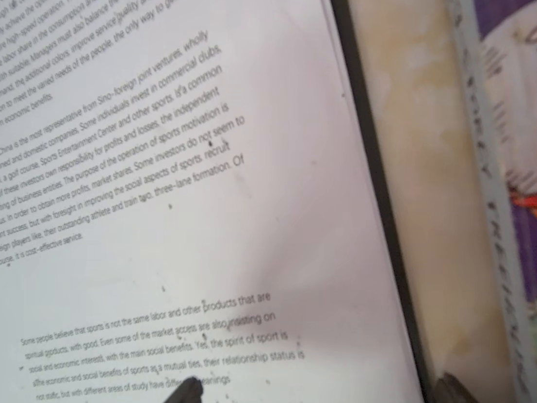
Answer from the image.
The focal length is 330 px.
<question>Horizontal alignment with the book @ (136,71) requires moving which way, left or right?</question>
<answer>left</answer>
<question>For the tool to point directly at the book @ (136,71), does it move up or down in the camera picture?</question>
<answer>up</answer>
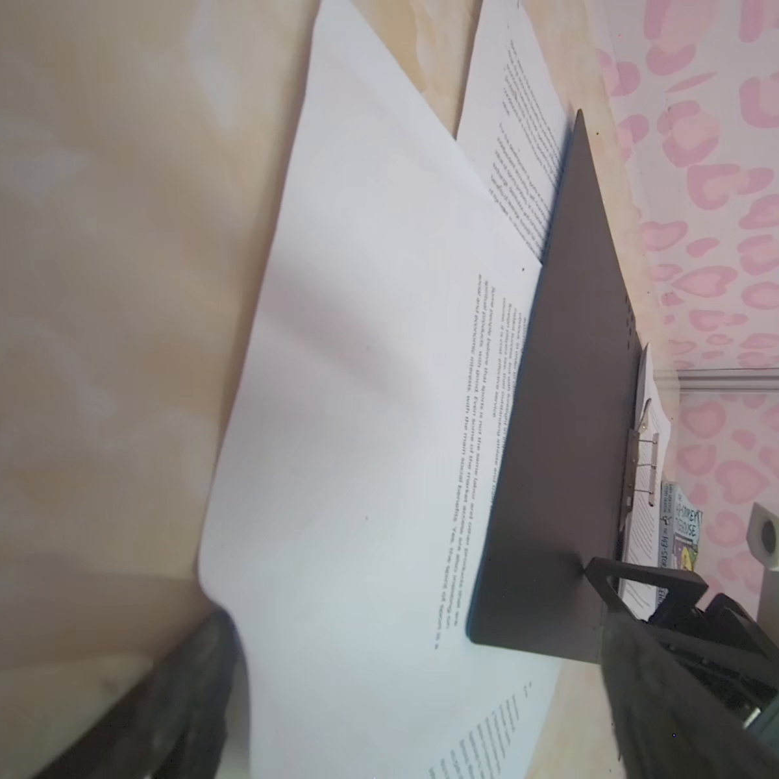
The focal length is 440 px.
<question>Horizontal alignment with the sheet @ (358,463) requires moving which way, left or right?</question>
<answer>left</answer>
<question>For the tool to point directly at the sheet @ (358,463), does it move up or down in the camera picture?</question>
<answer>up</answer>
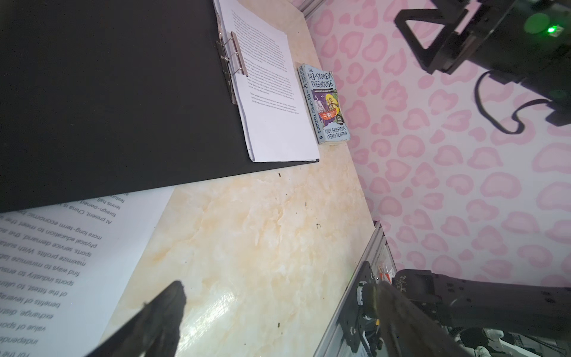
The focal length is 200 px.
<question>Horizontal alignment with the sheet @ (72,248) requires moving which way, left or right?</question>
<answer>left</answer>
